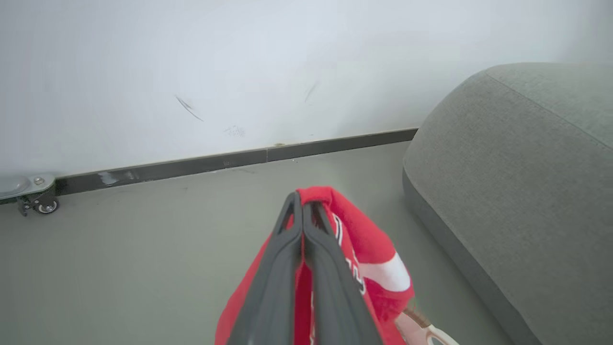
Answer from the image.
What's the depth of the dark skirting at x=240, y=160 in this frame? In cm, please.
61.9 centimetres.
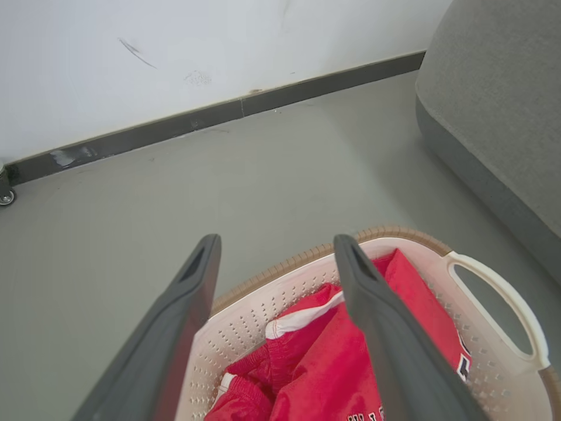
What's the depth of the caster wheel at x=3, y=198 in this frame? In cm, please.
50.7 centimetres.
